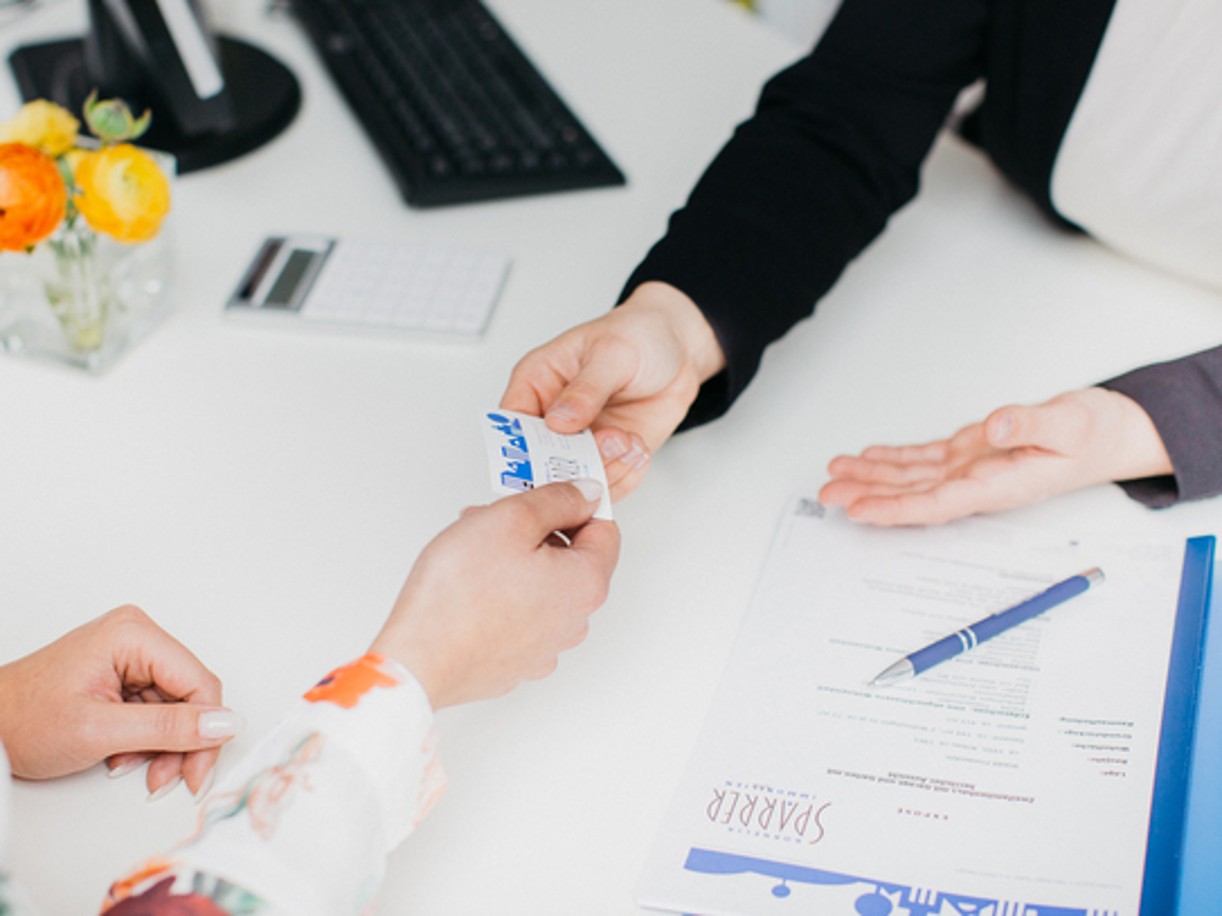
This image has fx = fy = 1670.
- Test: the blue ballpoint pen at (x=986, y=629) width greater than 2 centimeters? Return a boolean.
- false
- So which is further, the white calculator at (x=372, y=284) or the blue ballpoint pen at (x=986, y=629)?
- The white calculator is the more distant one.
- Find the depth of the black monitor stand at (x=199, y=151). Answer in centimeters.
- 115.1 centimeters, roughly.
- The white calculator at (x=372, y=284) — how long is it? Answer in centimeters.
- That's around 16.2 centimeters.
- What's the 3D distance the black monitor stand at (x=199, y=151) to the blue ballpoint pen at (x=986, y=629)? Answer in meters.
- It's about 0.644 meters.
